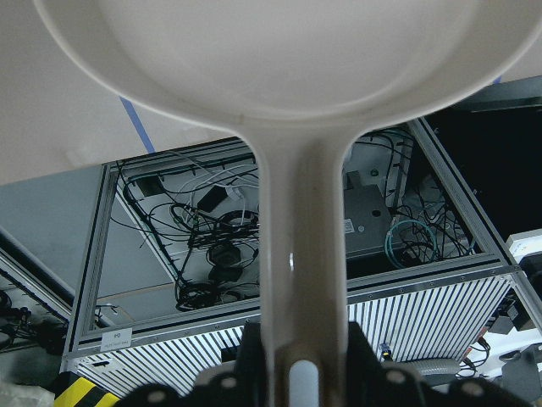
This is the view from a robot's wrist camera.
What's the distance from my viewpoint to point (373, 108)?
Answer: ~19.6 centimetres
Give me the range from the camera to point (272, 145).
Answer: ~15.1 centimetres
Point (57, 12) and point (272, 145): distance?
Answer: ~10.8 centimetres
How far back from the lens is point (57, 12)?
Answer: ~16.4 centimetres
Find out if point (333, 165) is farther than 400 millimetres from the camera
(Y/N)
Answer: N
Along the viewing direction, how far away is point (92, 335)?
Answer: ~98.6 centimetres
